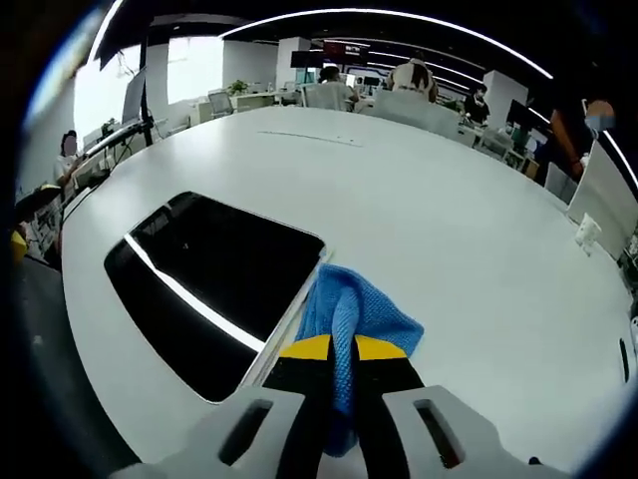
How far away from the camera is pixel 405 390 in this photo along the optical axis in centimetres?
5.6

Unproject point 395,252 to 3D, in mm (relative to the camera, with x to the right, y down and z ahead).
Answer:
(60, 12, 187)

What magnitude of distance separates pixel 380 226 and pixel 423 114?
0.996 meters

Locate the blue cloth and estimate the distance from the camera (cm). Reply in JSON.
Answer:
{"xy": [354, 314], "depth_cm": 11.5}

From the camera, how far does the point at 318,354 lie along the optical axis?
3.35 inches

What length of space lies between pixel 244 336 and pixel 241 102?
4.368m

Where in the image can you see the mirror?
(204, 289)

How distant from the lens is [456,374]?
0.101 metres

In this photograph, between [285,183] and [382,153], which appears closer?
[285,183]

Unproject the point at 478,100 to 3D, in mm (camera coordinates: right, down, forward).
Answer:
(2953, -2803, 2684)

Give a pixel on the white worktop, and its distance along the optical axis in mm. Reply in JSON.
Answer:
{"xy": [439, 220], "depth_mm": 237}

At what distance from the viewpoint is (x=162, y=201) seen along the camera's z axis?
22.7 centimetres

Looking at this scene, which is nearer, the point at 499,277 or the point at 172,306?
the point at 172,306

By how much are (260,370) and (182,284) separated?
0.092m

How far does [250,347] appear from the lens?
106 millimetres

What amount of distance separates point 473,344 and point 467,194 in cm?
29.5

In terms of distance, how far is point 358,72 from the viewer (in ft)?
14.708

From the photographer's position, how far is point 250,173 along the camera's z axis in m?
0.293

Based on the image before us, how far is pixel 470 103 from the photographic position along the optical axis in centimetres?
277.4
